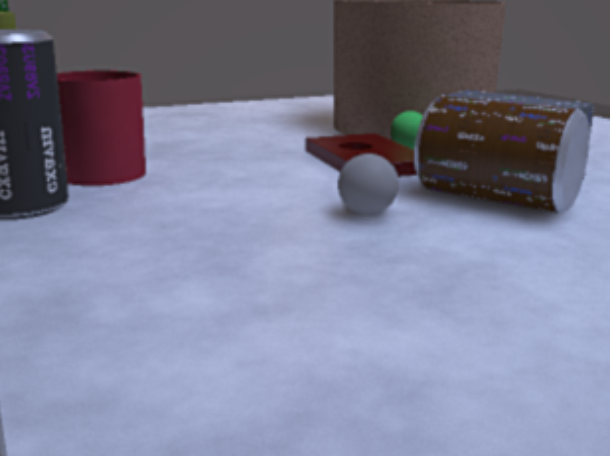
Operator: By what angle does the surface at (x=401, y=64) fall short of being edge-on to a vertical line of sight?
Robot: about 1°
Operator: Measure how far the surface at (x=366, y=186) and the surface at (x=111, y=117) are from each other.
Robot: about 8.4 in
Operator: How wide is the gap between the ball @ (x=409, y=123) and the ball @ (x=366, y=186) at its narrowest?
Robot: about 6.9 in
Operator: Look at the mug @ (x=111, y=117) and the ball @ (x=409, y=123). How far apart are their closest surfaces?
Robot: about 9.4 in
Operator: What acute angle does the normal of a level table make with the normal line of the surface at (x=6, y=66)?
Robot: about 90°
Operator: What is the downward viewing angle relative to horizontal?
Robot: about 19°
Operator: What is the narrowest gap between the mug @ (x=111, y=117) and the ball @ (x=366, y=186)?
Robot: about 7.1 in
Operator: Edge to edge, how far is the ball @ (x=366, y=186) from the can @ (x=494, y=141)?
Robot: about 1.3 in
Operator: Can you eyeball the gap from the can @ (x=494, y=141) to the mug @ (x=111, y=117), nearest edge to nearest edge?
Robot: about 8.8 in
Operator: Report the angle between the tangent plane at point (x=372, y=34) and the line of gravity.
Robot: about 1°
